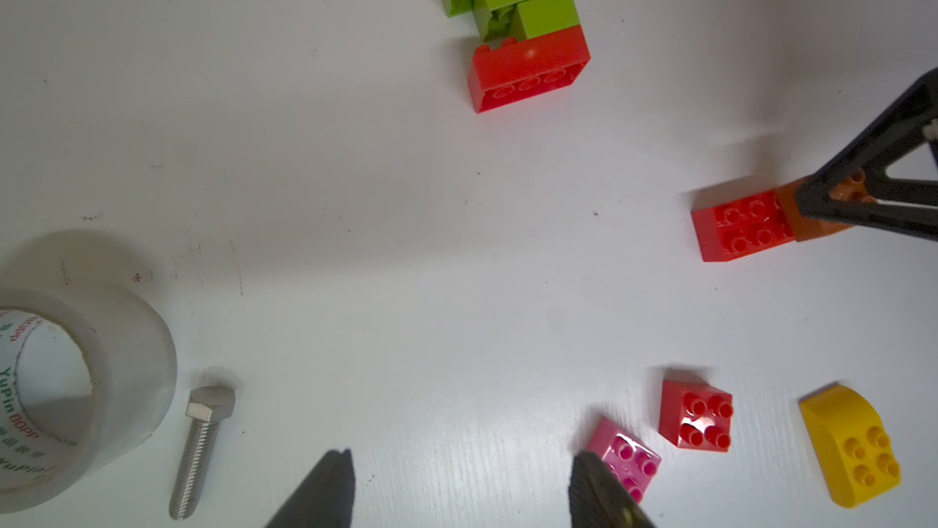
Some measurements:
would 0.036 m of forward travel leave the gripper short of the bolt
(Y/N) Answer: Y.
The gripper needs to line up with the tape roll; what side-to-side move does that take (m)? Positive means right. Answer: -0.247
From the jaws, how far left or right is the bolt (m)? Positive means right. Answer: -0.142
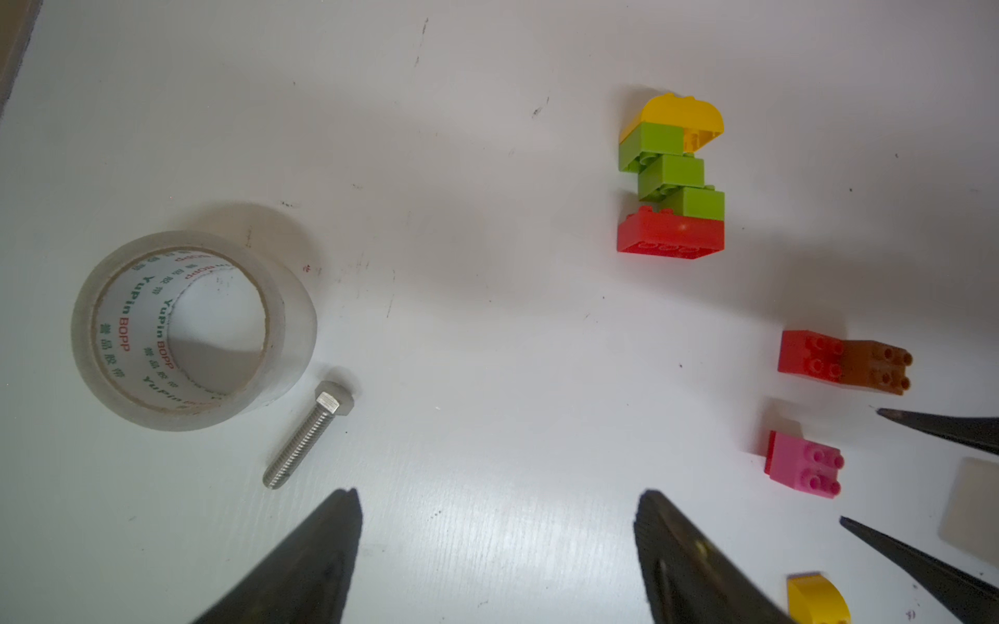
would 0.23 m of forward travel leave the gripper short of the steel bolt at column 308, row 434
(Y/N) Answer: N.
The gripper needs to line up with the steel bolt at column 308, row 434; what side-to-side move does that take (m)? Positive means right. Answer: -0.114
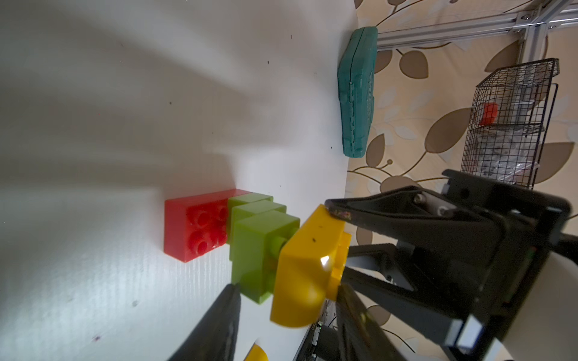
The gripper needs to line up with the green brick at column 253, row 243; what side-to-side move does that take (m)? Use signs: + is right. Answer: -0.016
